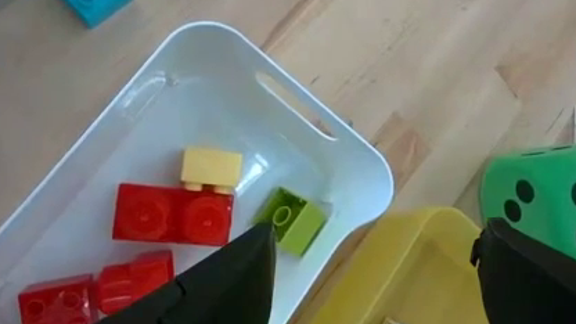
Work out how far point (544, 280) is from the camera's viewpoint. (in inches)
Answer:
Approx. 2.8 in
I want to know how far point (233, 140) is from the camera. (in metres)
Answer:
Approx. 0.293 m
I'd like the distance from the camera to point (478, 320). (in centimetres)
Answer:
Approx. 34.5 cm
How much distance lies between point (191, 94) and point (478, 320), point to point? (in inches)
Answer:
Approx. 10.9 in
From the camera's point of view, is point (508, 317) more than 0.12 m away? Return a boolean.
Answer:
False
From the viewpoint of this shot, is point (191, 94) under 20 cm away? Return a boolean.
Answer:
False
